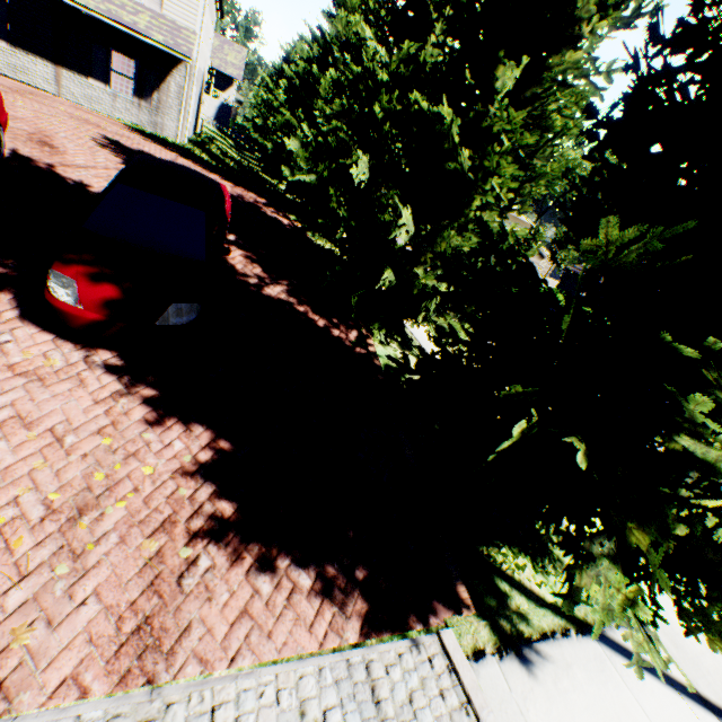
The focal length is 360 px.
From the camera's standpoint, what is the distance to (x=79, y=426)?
4027 millimetres

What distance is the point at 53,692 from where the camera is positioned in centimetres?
259

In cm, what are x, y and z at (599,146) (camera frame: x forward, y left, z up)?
(404, -267, 241)

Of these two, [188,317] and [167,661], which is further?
[188,317]

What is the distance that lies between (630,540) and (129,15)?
2208 centimetres

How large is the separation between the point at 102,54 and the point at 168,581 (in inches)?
833

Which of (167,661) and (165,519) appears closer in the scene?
(167,661)

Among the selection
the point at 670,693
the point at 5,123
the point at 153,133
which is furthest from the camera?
the point at 153,133

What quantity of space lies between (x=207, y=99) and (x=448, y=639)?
221 ft

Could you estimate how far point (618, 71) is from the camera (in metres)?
6.27

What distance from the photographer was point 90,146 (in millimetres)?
9484

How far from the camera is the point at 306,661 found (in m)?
3.32

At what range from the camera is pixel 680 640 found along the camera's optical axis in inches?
204

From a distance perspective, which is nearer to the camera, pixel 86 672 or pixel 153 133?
pixel 86 672

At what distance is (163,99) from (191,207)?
1574 cm

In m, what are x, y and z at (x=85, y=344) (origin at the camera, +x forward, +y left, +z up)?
(4.85, 3.70, 0.22)

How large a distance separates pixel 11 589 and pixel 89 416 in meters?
1.77

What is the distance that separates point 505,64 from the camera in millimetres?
6598

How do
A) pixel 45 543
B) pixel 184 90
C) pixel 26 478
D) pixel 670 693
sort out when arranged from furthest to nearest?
pixel 184 90
pixel 670 693
pixel 26 478
pixel 45 543

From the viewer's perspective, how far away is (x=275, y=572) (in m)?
3.79

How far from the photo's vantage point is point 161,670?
290cm

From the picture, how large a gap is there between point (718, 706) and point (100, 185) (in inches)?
535

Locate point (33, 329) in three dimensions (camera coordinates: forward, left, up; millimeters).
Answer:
(4680, 4248, 402)
